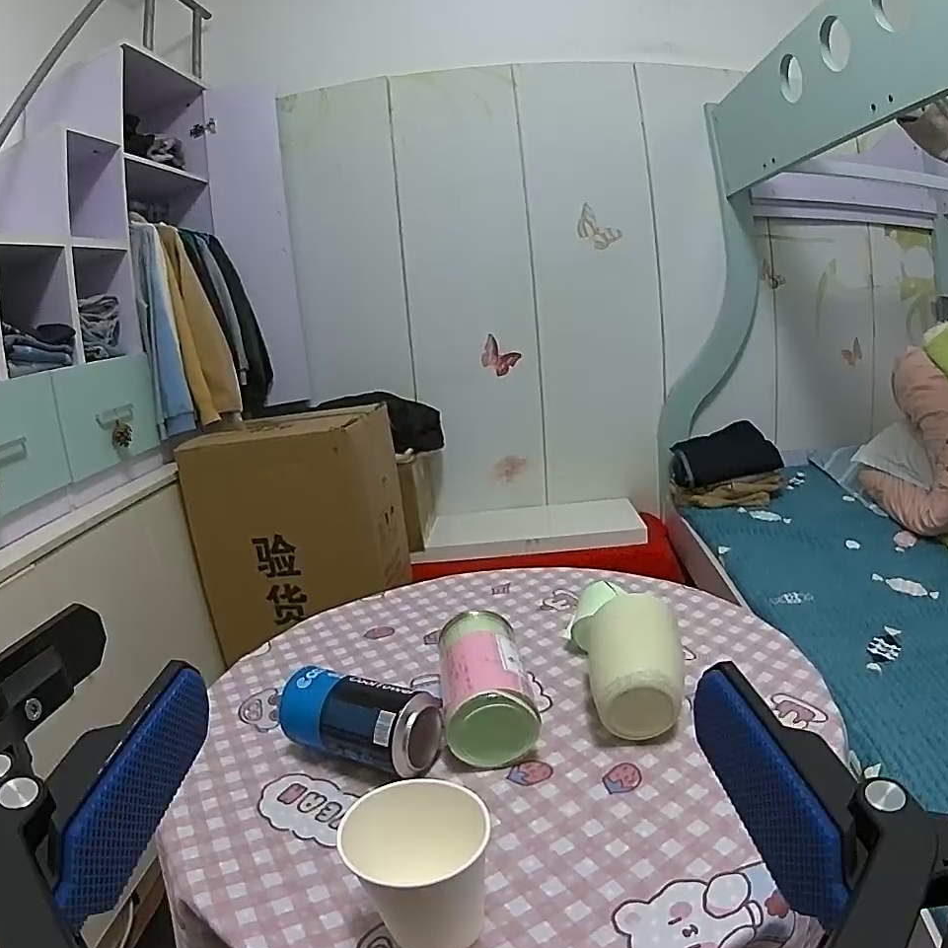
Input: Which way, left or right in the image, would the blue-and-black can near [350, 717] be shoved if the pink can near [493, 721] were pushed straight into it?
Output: Left.
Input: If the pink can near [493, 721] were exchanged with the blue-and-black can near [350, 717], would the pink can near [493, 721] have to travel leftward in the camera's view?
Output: Yes.
